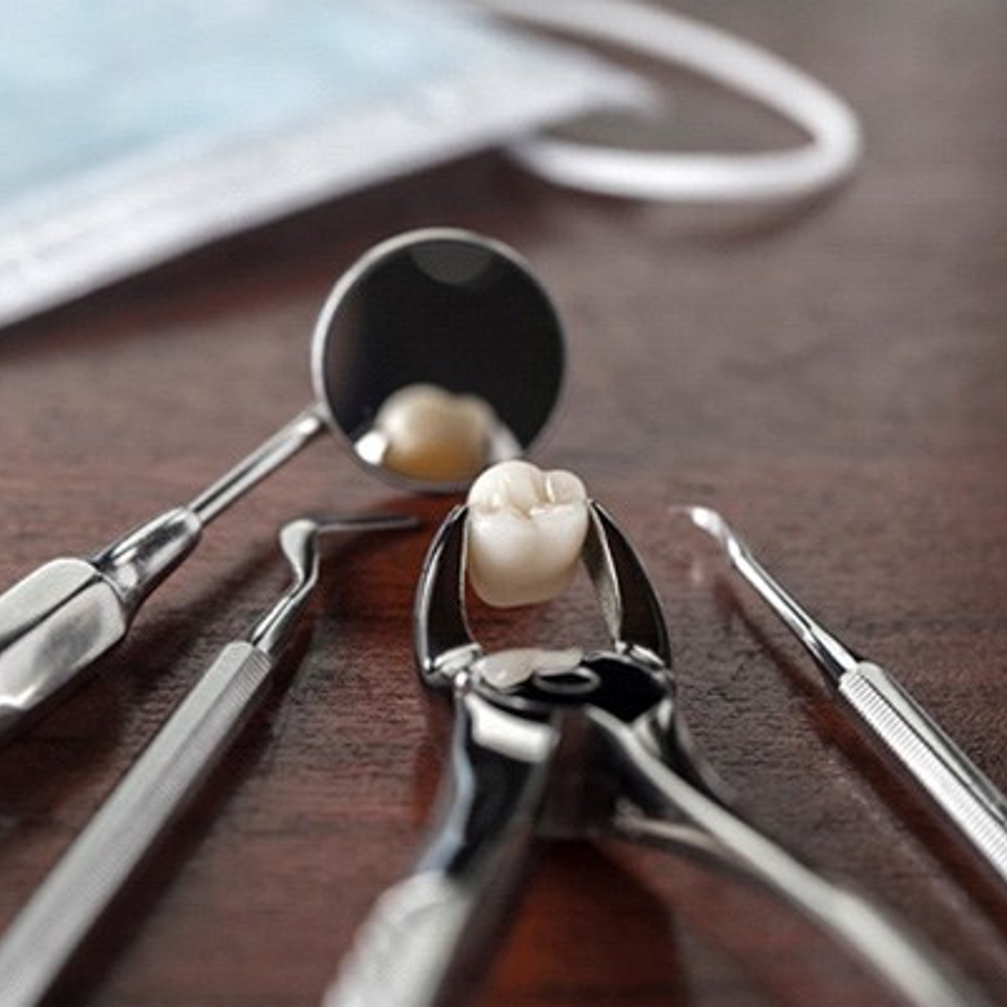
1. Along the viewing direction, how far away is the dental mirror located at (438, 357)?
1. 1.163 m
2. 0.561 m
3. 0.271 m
3
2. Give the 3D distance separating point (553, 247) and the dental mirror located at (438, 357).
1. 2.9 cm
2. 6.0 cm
2
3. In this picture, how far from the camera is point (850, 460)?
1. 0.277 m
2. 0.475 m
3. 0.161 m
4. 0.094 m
1
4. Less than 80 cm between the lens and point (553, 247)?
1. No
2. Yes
2
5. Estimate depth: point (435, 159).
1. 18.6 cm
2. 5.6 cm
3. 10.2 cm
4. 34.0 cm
4
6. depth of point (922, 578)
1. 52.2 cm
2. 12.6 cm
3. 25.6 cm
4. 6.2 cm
3
